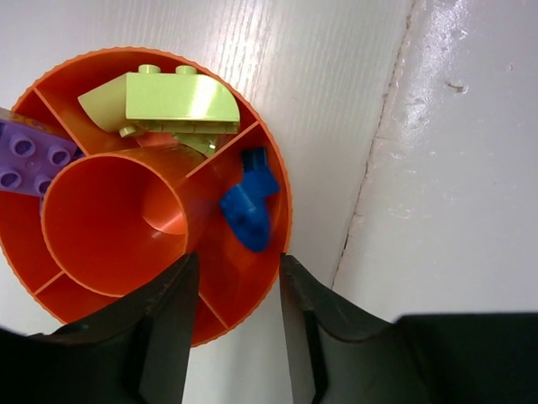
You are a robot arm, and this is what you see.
Which way along the image's horizontal axis does the central cup at (125, 212) need to go to meet the purple brick at (12, 153)? Select left or right.
(A) right
(B) left
(B)

Versus the orange tray at (236, 276), is the central cup at (125, 212) further right or further left in the image?
(A) right
(B) left
(B)

Compared to the orange tray at (236, 276), which way vertically is the central cup at (125, 212) in the image, down or up?
(A) down
(B) up
(B)

